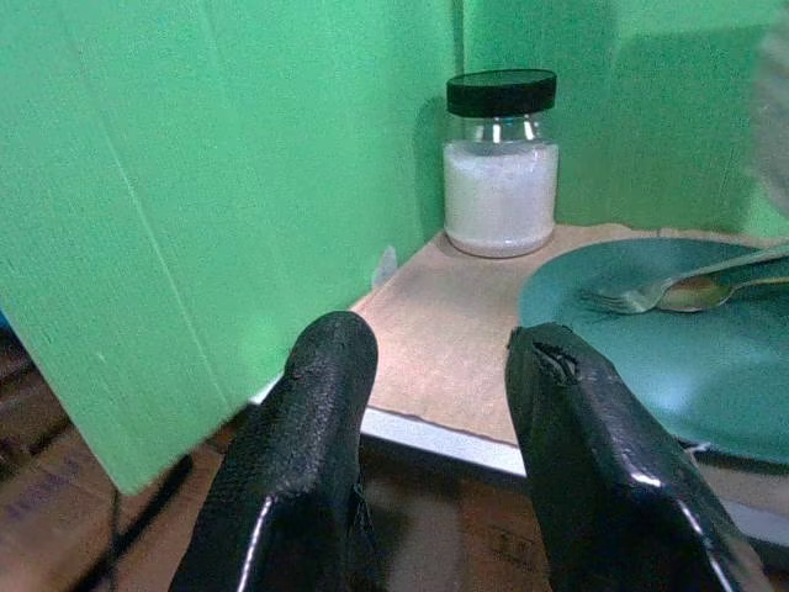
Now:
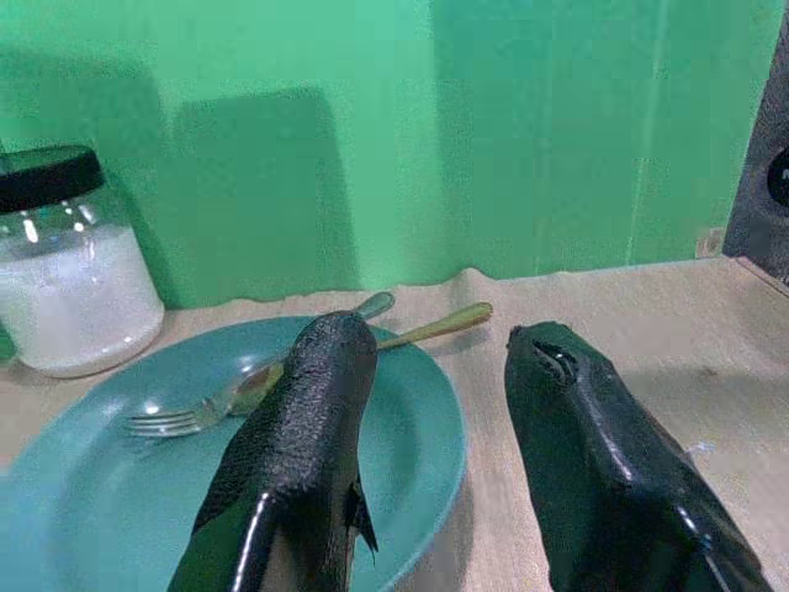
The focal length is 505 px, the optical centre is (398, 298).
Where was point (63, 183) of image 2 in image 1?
[532, 99]
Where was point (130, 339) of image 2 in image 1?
[532, 238]
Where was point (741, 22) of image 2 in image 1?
out of view
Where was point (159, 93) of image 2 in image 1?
[613, 25]
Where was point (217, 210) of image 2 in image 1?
[624, 138]
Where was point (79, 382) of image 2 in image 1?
[493, 264]
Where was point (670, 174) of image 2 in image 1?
out of view
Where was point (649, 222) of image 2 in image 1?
out of view
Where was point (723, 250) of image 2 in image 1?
out of view
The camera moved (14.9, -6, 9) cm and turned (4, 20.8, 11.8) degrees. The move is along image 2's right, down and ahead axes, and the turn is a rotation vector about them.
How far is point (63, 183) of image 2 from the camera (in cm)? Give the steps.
Same point in image 1: (532, 99)
Lens distortion: small
With the camera's turn undone = (532, 99) rotated by (-4, -20.8, -11.8) degrees = (308, 138)
Parallax in x = 308 - 63 = 245 px
Pixels from centre = 308 - 398 = -90 px
Depth = (focal length * move right - pixels from centre * move ahead) / parallax = (505 * 14.9 - (-90) * 9) / 245 = (7524.5 - (-810)) / 245 = 8334.5 / 245 = 34.0 cm
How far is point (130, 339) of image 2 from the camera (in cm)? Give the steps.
Same point in image 1: (532, 238)
Lens distortion: small
With the camera's turn undone = (532, 238) rotated by (-4, -20.8, -11.8) degrees = (335, 268)
Parallax in x = 335 - 130 = 205 px
Pixels from centre = 335 - 398 = -63 px
Depth = (focal length * move right - pixels from centre * move ahead) / parallax = (505 * 14.9 - (-63) * 9) / 205 = (7524.5 - (-567)) / 205 = 8091.5 / 205 = 39.5 cm
